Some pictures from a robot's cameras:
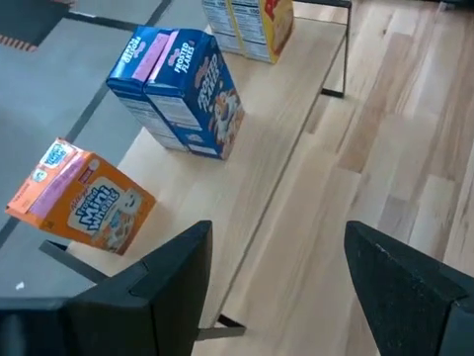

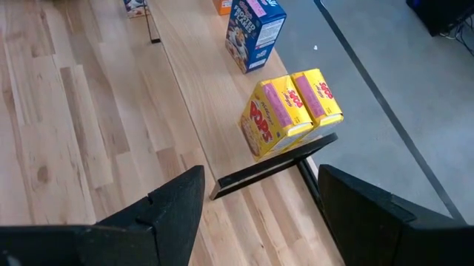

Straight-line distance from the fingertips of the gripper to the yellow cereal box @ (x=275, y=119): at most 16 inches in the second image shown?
yes
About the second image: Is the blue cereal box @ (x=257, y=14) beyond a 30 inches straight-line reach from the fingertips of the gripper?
no
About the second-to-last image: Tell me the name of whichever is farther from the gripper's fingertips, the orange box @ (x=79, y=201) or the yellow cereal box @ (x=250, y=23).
the yellow cereal box
